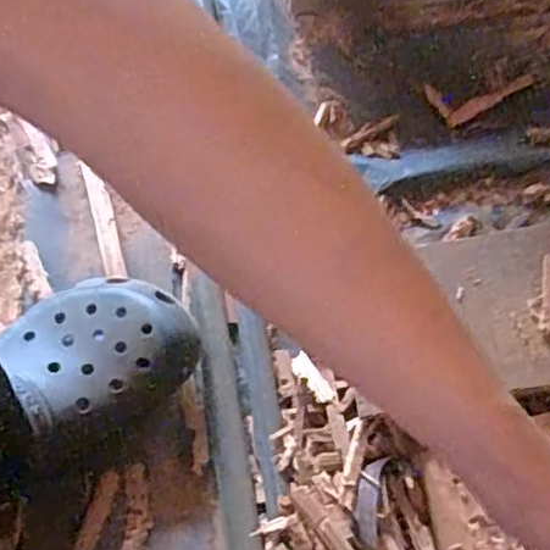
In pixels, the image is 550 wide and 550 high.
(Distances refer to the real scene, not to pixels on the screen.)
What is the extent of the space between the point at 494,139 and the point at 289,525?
13.74 inches

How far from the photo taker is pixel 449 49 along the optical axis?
2.105 ft

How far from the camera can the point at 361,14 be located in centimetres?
62.6

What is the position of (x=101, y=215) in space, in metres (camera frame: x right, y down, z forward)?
(-0.145, -0.050, 0.613)

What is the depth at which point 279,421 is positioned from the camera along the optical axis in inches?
21.39

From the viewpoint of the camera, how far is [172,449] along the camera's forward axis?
1.788 feet

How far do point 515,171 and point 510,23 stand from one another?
135 mm

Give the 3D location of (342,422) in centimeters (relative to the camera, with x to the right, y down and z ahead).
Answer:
(4.9, 10.8, 52.3)

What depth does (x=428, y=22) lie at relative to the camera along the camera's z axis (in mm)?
626

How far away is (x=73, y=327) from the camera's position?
0.529m

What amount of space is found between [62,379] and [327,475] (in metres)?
0.198

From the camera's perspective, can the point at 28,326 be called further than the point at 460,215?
No

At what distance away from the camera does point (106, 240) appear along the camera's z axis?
2.002 feet

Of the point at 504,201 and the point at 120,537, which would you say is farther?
the point at 504,201

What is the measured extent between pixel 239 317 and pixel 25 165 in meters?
0.240

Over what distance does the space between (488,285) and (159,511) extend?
0.956 ft

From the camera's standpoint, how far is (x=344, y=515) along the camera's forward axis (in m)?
0.496

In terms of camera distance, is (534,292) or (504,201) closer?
(534,292)

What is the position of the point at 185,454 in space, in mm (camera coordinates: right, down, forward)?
(-67, 135, 544)

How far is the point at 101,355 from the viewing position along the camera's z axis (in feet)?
1.696

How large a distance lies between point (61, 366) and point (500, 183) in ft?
1.221
